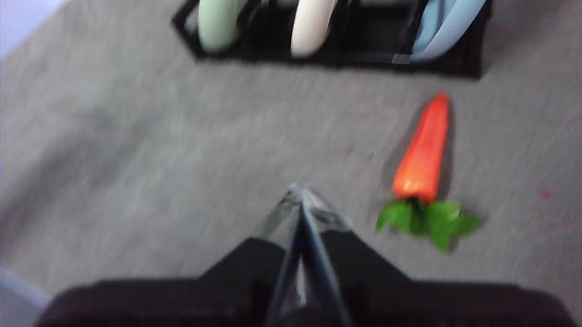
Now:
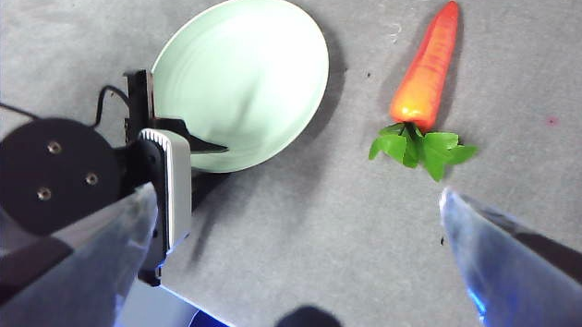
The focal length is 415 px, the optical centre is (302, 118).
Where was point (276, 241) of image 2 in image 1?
hidden
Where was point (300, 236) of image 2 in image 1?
hidden
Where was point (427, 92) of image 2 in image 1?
[426, 169]
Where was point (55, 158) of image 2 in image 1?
moved
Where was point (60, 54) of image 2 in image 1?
[79, 149]
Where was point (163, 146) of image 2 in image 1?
moved
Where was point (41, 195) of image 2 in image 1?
moved
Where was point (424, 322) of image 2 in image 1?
out of view
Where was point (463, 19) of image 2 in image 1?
[452, 108]
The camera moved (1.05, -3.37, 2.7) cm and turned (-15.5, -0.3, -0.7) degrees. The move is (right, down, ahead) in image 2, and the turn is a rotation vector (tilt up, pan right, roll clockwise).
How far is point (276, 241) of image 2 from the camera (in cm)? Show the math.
Same point in image 1: hidden, so can't triangulate
Estimated depth ≈ 37.1 cm
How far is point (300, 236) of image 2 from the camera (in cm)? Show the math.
Same point in image 1: hidden, so can't triangulate
Estimated depth ≈ 36.7 cm
